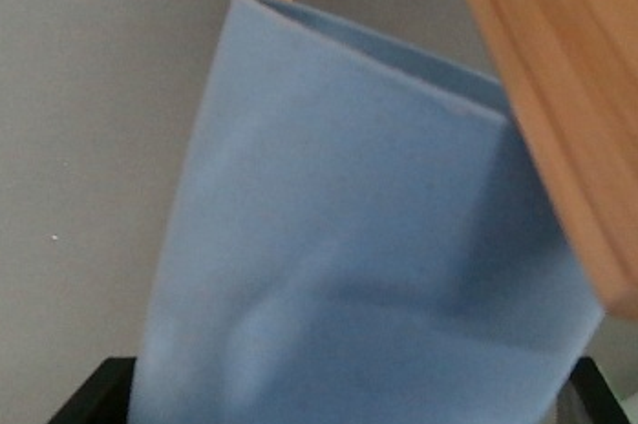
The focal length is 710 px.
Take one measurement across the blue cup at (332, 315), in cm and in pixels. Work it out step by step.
Physical size ≈ 6.9 cm
Edge pixels: (159, 271), (566, 376)
Apparent size = √((566 - 159)² + (376 - 271)²) = 420 px
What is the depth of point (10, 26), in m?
0.41
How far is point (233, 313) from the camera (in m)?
0.10
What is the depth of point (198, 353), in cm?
11.1
